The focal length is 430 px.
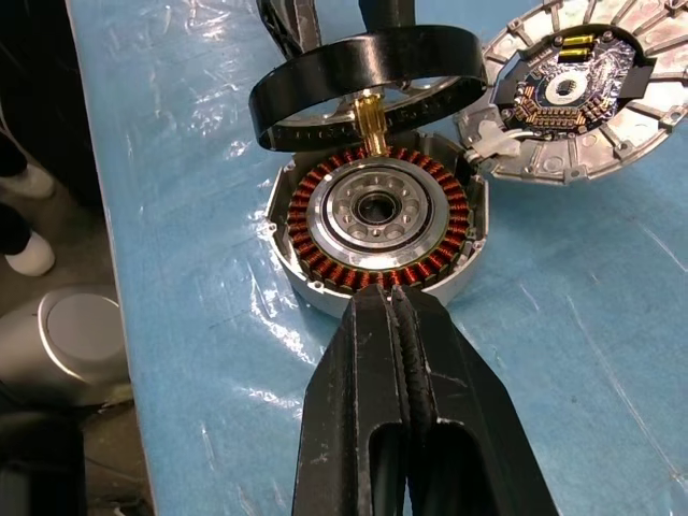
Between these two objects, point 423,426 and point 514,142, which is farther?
point 514,142

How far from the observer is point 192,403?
0.614 ft

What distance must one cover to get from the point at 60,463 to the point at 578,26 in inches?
13.99

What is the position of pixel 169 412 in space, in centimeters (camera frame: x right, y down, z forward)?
(-7.6, 6.8, 18.7)

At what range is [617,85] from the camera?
169 mm

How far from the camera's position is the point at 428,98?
17.6cm

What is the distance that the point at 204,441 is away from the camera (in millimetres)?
179

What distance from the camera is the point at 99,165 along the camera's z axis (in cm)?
27.0

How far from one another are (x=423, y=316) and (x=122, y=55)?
35.2 cm

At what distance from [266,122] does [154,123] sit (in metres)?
0.18

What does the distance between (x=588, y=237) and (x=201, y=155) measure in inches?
8.69

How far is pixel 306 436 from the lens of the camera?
0.203 feet

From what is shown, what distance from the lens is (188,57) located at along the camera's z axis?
0.32 meters

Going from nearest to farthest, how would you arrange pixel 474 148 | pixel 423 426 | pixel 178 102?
pixel 423 426, pixel 474 148, pixel 178 102

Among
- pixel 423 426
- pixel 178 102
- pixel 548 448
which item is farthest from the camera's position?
pixel 178 102

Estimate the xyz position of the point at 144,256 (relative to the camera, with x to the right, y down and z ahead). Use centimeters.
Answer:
(-10.6, -0.1, 22.8)

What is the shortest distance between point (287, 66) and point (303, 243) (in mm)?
76

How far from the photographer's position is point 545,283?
19.8 centimetres

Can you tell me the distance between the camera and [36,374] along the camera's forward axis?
0.28m

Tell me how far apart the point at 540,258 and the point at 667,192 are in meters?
0.08

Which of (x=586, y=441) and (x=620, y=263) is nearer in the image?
(x=586, y=441)

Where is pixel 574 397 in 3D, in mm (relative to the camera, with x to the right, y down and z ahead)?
(95, 57, 173)
